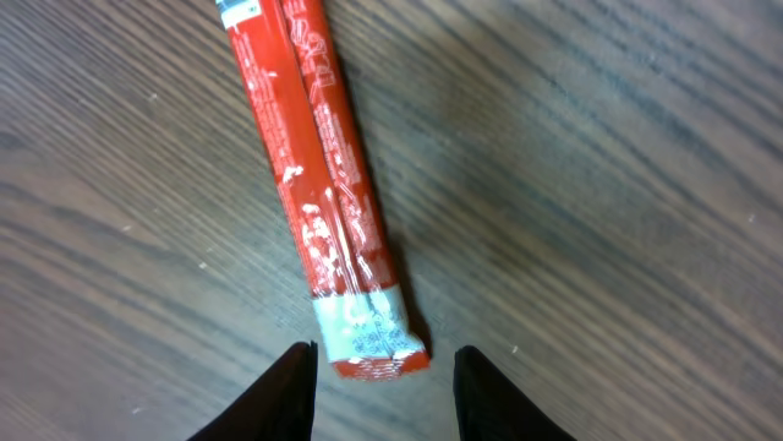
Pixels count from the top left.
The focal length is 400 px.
> how far forward along the gripper's axis is the pale printed label near (362, 320) relative to the finger tips
Something like 25 millimeters.
> I'm the arm. In my wrist camera, how far is the long red packet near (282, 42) above or below where I'm pointing?
Estimate: 70 millimeters up.
> Is the long red packet on the gripper's right or left side?
Should be left.
> How big is the sideways gap from the hand to the pale printed label near (362, 320), and which way?
Best guess: 8 millimeters to the left.
> Estimate the distance between the camera and the long red packet.
Somewhere near 107 millimeters.
